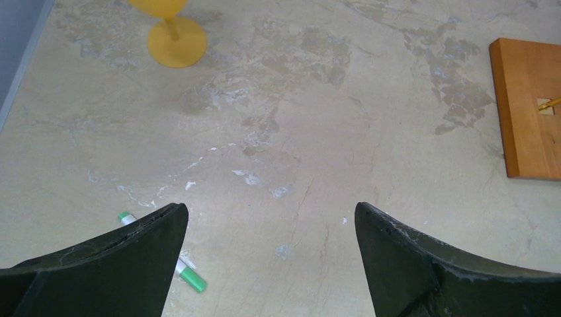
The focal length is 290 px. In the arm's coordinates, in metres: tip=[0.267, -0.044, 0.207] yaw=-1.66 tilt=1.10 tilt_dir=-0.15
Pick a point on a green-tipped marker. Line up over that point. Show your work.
Green-tipped marker: at (190, 277)
Spot straight below the gripper: (254, 225)
Offset right in the image ≈ -0.067 m
Offset up in the image ≈ -0.056 m
Image right, in the arm's axes = (cos(yaw), sin(yaw)) = (cos(-1.66), sin(-1.66)) = (-0.089, -0.996)
Image up, in the arm's axes = (-sin(yaw), cos(yaw)) = (0.996, -0.089)
Move = offset right × image right + offset up × image up = -0.067 × (-0.089, -0.996) + (-0.056) × (0.996, -0.089) = (-0.050, 0.072) m
Target = tip + move = (0.267, -0.044) + (-0.050, 0.072) = (0.217, 0.028) m
Distance to move = √((-0.050)² + 0.072²) = 0.088 m
Lined up before the move (within 0.02 m)? 0.088 ≥ 0.02, so no
